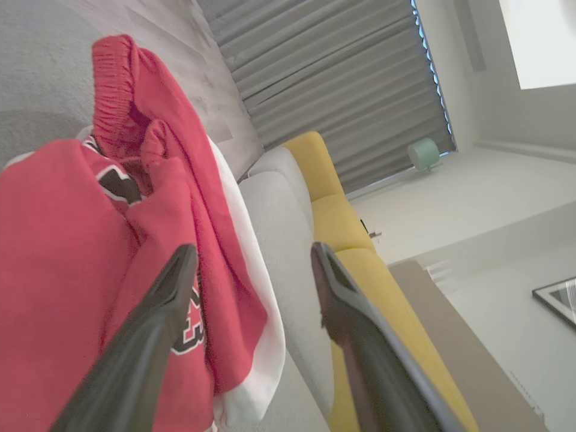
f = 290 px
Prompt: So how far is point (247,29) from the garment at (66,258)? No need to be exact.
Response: 365 centimetres

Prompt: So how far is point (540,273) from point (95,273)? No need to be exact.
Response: 232 centimetres

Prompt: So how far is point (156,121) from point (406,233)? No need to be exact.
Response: 234 centimetres

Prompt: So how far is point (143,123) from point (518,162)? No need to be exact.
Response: 319 centimetres

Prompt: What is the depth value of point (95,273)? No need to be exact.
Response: 13 centimetres

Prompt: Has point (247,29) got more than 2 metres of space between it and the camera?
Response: Yep

